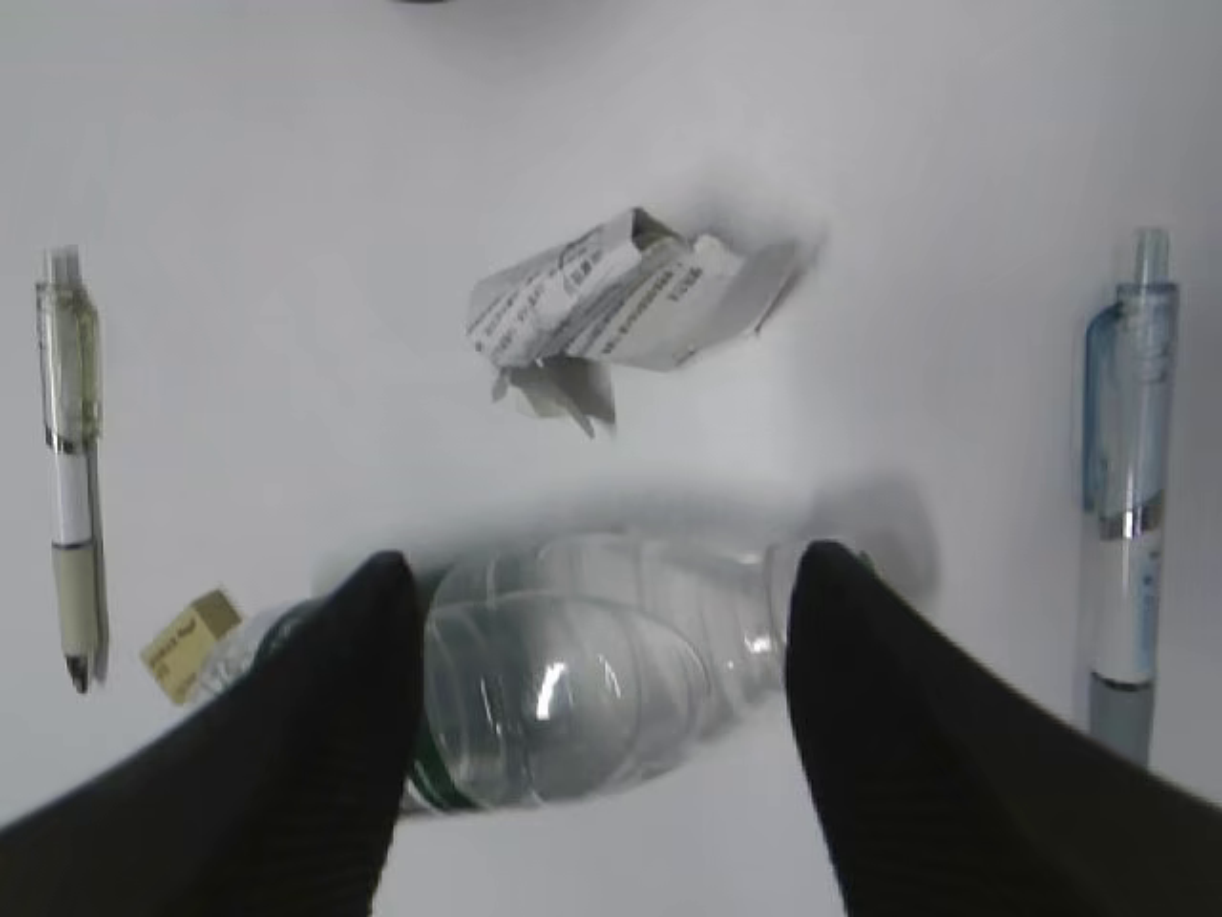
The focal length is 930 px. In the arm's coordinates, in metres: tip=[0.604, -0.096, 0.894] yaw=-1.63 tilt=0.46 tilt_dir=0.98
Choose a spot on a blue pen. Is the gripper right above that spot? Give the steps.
Blue pen: pixel (1131, 335)
Where the gripper would land: (780, 442)
Gap right in the picture ≈ 0.069 m
Gap up in the picture ≈ 0.028 m
Picture right, in the arm's axes = (cos(yaw), sin(yaw)) = (cos(-1.63), sin(-1.63)) = (-0.059, -0.998)
Picture up, in the arm's axes = (-sin(yaw), cos(yaw)) = (0.998, -0.059)
Move = gap right × picture right + gap up × picture up = 0.069 × (-0.059, -0.998) + 0.028 × (0.998, -0.059) = (0.024, -0.071) m
Goal = tip + move = (0.604, -0.096) + (0.024, -0.071) = (0.628, -0.167) m
Distance to move = √(0.024² + (-0.071)²) = 0.075 m
Lined up (within 0.02 m)? 0.075 ≥ 0.02, so no
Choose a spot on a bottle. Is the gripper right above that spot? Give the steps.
Bottle: pixel (587, 658)
Where the gripper would land: (780, 442)
Gap right in the picture ≈ -0.031 m
Gap up in the picture ≈ -0.040 m
Picture right, in the arm's axes = (cos(yaw), sin(yaw)) = (cos(-1.63), sin(-1.63)) = (-0.059, -0.998)
Picture up, in the arm's axes = (-sin(yaw), cos(yaw)) = (0.998, -0.059)
Move = gap right × picture right + gap up × picture up = -0.031 × (-0.059, -0.998) + (-0.040) × (0.998, -0.059) = (-0.038, 0.033) m
Goal = tip + move = (0.604, -0.096) + (-0.038, 0.033) = (0.566, -0.063) m
Distance to move = √((-0.038)² + 0.033²) = 0.050 m
Lined up (within 0.02 m)? 0.050 ≥ 0.02, so no
